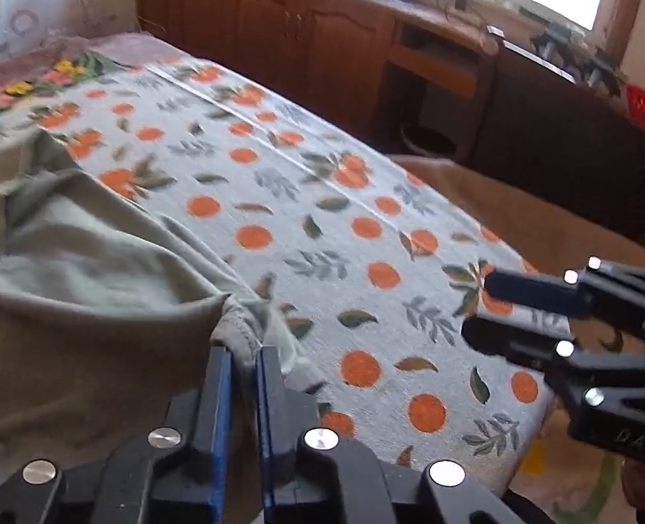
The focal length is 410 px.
<question>How far is pixel 557,211 beyond pixel 92,222 as seen from the camera, in cm? No need to be exact. Answer in JSON.</question>
<answer>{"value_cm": 53}</answer>
<question>What's the 3D distance pixel 92,222 to pixel 269,8, in cm? No need to be exact. Answer in JSON.</question>
<answer>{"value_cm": 151}</answer>
<question>Along the viewing direction, how far away is pixel 342,289, in cm? No need to be exact. Answer in JSON.</question>
<answer>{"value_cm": 23}</answer>
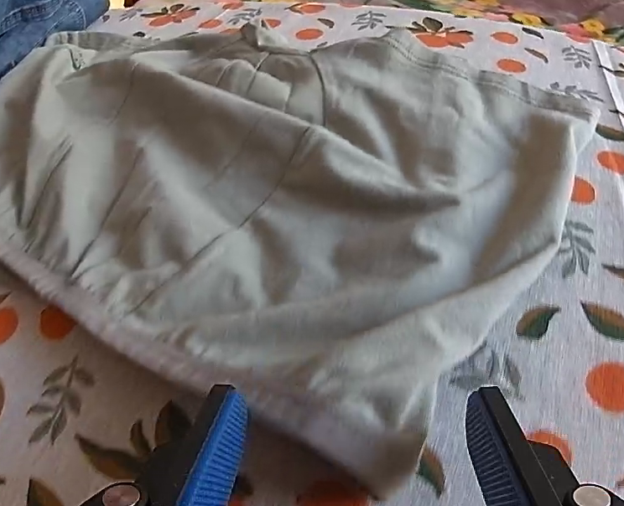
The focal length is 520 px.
<question>What's the 3D distance pixel 230,434 to pixel 595,425, in cm? No need to be exact. Answer in JSON.</question>
<answer>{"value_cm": 13}</answer>
<question>Along the viewing direction, how far away is pixel 595,425, in cm? No need to be exact. Answer in JSON.</question>
<answer>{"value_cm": 16}</answer>
